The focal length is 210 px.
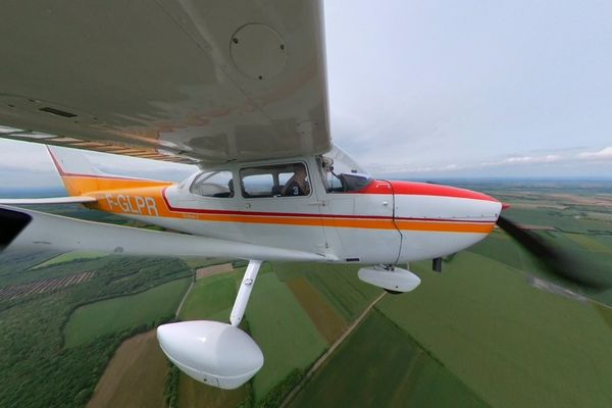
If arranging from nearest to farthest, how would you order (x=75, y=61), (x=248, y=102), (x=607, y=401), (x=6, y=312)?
(x=75, y=61), (x=248, y=102), (x=607, y=401), (x=6, y=312)

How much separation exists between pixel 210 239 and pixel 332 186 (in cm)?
138

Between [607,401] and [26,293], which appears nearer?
[607,401]

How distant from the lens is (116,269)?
16.2 metres

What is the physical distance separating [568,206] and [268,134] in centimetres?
4576

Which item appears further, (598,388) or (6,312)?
(6,312)

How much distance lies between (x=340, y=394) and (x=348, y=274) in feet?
20.4

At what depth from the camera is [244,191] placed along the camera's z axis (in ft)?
7.11

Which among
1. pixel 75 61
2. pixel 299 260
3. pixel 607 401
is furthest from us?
pixel 607 401

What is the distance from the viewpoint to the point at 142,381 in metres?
6.77

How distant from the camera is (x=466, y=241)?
6.51 feet

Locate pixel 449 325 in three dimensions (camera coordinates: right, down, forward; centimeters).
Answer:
(570, 485, 834)

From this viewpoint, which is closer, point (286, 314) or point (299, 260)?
point (299, 260)

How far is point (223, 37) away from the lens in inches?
23.4

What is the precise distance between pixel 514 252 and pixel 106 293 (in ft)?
86.0

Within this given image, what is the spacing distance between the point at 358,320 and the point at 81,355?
11183 mm

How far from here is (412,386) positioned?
21.2ft

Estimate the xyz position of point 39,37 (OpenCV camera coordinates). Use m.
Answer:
(-0.70, -0.43, 0.55)

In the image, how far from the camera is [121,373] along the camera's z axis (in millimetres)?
7332

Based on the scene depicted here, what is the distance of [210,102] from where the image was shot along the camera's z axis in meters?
1.01

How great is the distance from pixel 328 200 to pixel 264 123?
95 centimetres

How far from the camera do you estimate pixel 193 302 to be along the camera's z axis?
10336 mm

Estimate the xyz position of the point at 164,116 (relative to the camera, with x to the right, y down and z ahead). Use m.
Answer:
(-0.78, -0.48, 1.16)
